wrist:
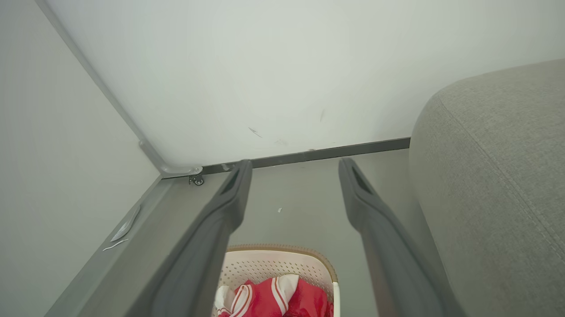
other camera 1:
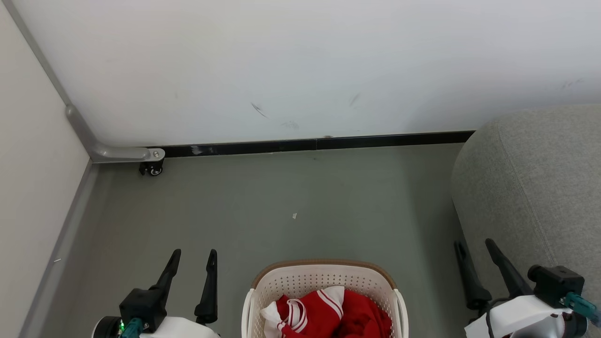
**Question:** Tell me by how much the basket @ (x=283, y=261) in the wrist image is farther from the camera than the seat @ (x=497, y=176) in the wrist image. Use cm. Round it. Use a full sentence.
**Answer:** Relative to the camera, the basket @ (x=283, y=261) in the wrist image is deeper than the seat @ (x=497, y=176) in the wrist image by 23 centimetres.

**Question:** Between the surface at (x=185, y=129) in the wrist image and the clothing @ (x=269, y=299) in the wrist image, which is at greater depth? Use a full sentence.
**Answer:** Measured from the camera, the farther of the surface at (x=185, y=129) in the wrist image and the clothing @ (x=269, y=299) in the wrist image is the surface at (x=185, y=129) in the wrist image.

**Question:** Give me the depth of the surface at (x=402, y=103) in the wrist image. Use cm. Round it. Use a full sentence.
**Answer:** The camera's distance to the surface at (x=402, y=103) in the wrist image comes out to 65 centimetres.

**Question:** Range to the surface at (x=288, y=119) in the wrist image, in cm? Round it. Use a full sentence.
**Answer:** The surface at (x=288, y=119) in the wrist image sits 76 centimetres from the camera.

